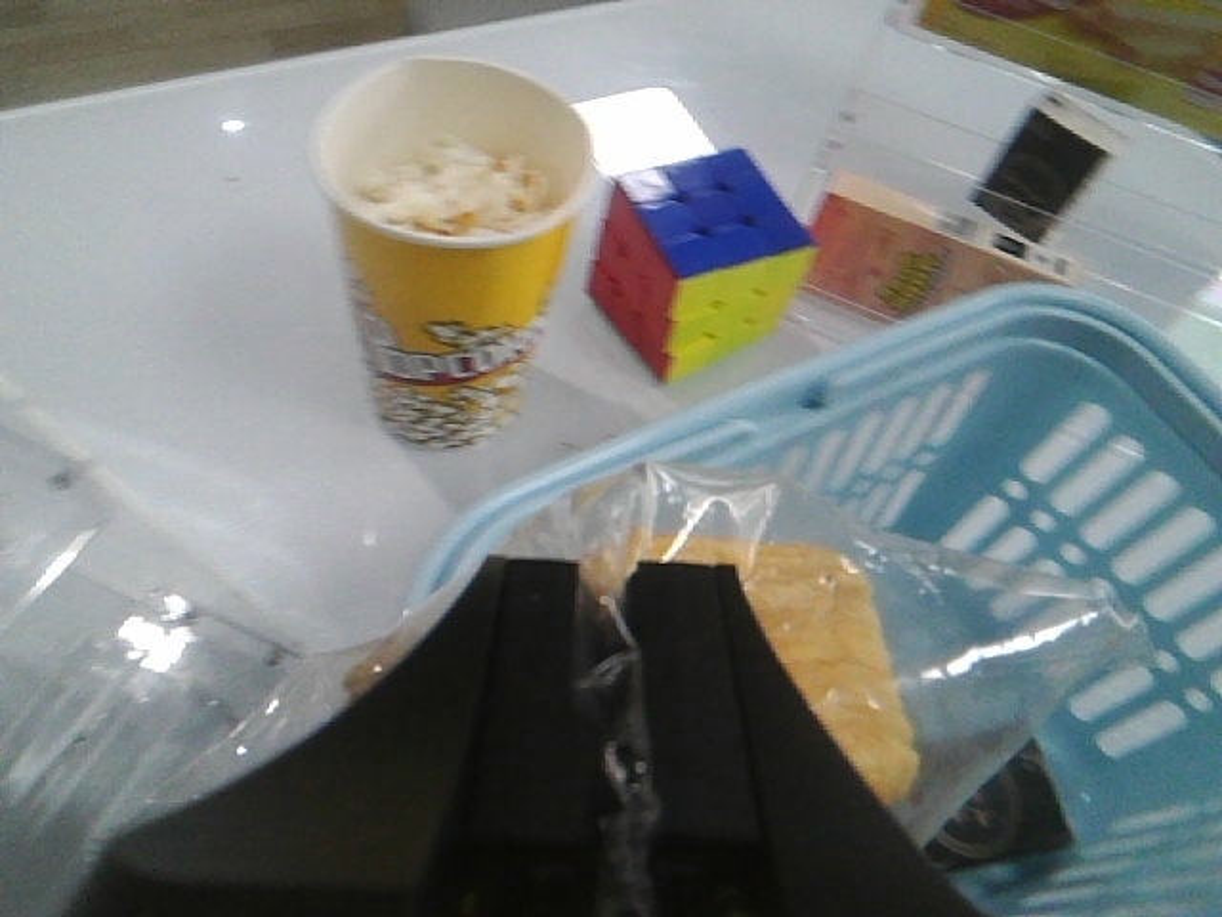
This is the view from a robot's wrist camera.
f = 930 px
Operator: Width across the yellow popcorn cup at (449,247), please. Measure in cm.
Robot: Something like 10.3 centimeters.
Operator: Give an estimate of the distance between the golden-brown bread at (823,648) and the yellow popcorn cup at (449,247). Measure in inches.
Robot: 10.5 inches or so.
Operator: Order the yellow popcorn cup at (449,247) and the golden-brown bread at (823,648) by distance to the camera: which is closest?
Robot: Should be the golden-brown bread.
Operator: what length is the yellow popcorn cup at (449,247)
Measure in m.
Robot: Somewhere around 0.183 meters.
